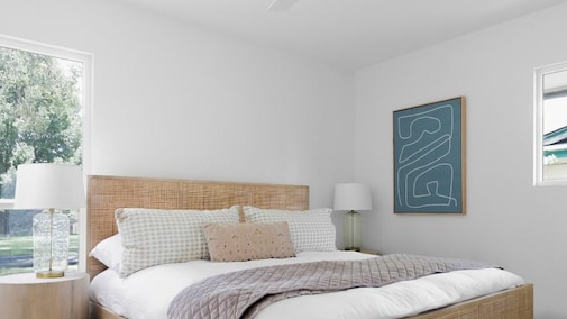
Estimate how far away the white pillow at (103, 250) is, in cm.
285.4
